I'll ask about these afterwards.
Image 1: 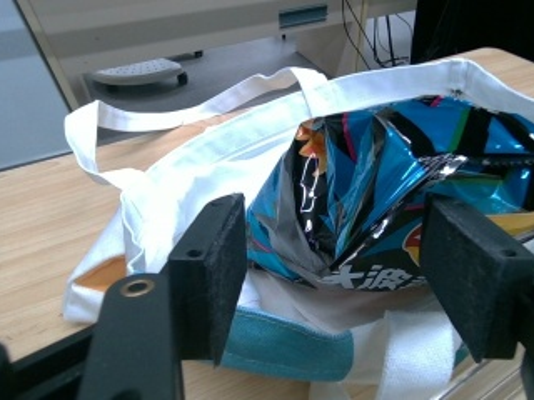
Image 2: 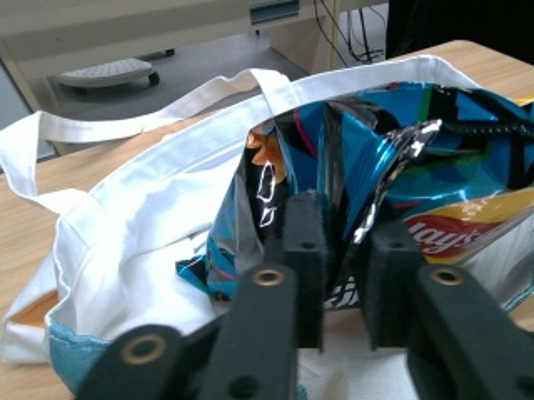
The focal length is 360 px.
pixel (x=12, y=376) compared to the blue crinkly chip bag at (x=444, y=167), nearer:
the blue crinkly chip bag at (x=444, y=167)
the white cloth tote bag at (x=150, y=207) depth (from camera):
10.4 in
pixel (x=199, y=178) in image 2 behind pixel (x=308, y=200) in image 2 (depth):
7.3 in
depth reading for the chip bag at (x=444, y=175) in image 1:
3.6 in
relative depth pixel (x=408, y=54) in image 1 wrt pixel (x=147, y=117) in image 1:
51.8 in
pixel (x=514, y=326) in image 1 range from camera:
2.6 in
